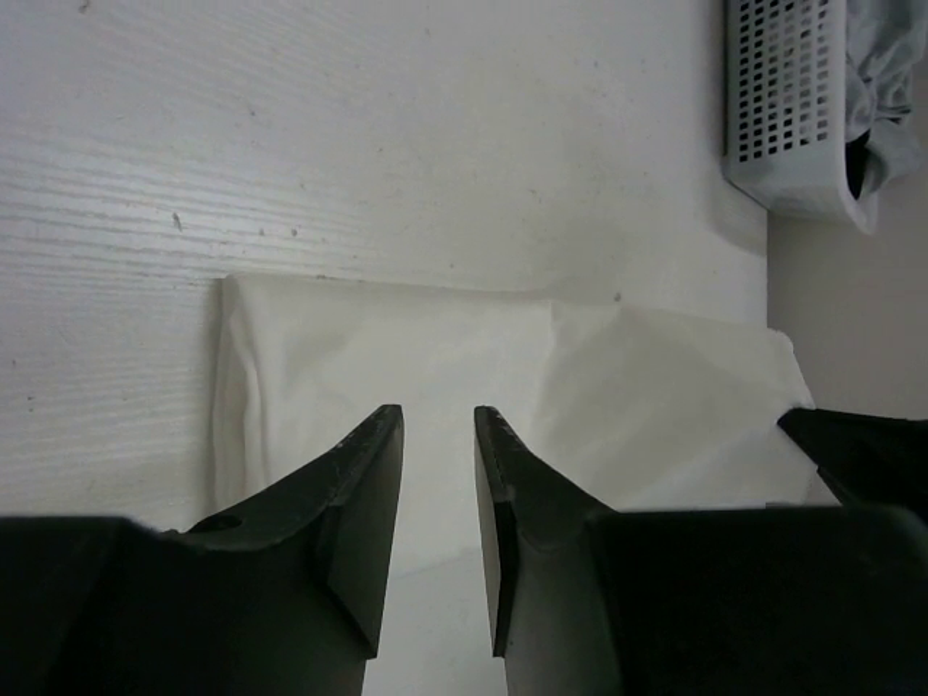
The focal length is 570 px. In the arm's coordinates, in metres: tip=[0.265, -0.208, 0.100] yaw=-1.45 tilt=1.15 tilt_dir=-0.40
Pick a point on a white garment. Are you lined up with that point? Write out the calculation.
White garment: pixel (624, 434)
Where the gripper would land if lowered straight down: (266, 407)
Error right in the picture ≈ 0.194 m
Error up in the picture ≈ -0.023 m
Picture right, in the arm's axes = (cos(yaw), sin(yaw)) = (cos(-1.45), sin(-1.45)) = (0.121, -0.993)
Picture up, in the arm's axes = (-sin(yaw), cos(yaw)) = (0.993, 0.121)
Move = error right × picture right + error up × picture up = 0.194 × (0.121, -0.993) + (-0.023) × (0.993, 0.121) = (0.001, -0.195) m
Target = tip + move = (0.265, -0.208) + (0.001, -0.195) = (0.266, -0.403) m
Distance to move = √(0.001² + (-0.195)²) = 0.195 m
Lined up (within 0.02 m)? 0.195 ≥ 0.02, so no
